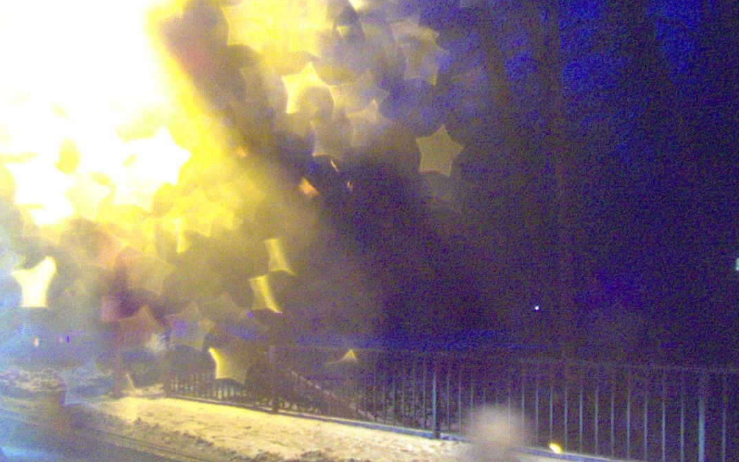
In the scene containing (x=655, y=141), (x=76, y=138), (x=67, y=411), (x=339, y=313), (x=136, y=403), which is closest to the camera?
(x=67, y=411)

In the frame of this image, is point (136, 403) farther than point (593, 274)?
No

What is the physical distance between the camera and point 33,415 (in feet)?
31.1

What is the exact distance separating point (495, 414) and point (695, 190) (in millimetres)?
8305

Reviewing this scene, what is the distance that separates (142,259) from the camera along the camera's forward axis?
12.0 m

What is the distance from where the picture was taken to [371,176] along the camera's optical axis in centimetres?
2083

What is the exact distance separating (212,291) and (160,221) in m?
61.9

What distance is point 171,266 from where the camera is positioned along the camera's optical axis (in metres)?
73.3

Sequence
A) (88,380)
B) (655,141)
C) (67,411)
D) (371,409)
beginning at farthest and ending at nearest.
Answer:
(655,141) → (88,380) → (371,409) → (67,411)

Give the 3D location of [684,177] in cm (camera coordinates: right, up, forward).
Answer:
(1000, 166, 2214)

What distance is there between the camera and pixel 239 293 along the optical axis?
70.9m

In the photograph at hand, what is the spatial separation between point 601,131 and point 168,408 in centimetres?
823

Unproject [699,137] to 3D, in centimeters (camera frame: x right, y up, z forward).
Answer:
(1033, 283, 2191)

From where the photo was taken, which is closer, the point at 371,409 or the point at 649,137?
the point at 371,409

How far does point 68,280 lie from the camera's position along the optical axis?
5164 cm

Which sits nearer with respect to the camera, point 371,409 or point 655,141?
point 371,409

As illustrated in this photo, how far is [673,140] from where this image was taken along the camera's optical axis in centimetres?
2258

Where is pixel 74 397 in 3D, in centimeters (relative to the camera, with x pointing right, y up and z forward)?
(-496, -272, 1153)

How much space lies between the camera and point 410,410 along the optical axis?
43.5 feet

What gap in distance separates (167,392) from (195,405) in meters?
2.44

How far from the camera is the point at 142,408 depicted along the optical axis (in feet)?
33.2

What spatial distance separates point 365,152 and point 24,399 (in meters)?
11.3

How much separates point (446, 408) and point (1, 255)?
52410 millimetres
